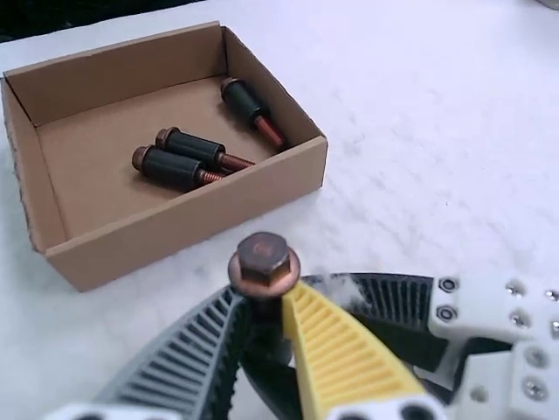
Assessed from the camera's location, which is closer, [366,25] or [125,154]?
[125,154]

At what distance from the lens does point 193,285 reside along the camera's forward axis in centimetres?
19.1

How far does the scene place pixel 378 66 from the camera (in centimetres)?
28.2

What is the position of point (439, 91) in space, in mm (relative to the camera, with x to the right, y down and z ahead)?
(108, -82, 269)

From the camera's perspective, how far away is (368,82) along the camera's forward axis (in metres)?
0.273

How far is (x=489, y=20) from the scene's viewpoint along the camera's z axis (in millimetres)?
313

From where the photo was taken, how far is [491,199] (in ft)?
0.758

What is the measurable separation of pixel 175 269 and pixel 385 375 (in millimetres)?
134

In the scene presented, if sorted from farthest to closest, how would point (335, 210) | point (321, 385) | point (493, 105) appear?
point (493, 105)
point (335, 210)
point (321, 385)

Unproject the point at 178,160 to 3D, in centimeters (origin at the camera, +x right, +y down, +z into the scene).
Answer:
(-5.9, -2.9, 22.7)

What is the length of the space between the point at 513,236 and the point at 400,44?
16.3cm

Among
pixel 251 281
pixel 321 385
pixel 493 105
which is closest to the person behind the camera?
pixel 321 385

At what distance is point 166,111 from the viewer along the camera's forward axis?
0.881 ft

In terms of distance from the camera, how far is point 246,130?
0.262 metres

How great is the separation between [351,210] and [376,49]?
140mm

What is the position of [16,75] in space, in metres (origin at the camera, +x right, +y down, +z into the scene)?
(-0.157, -0.080, 0.234)

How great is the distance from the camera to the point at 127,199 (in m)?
0.231

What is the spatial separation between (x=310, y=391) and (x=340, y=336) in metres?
0.017

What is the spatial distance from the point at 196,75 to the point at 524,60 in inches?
9.46

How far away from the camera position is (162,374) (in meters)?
0.085

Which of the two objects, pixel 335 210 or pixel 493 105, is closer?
pixel 335 210

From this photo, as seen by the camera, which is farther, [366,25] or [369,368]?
[366,25]

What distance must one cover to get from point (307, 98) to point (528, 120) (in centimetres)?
14.7
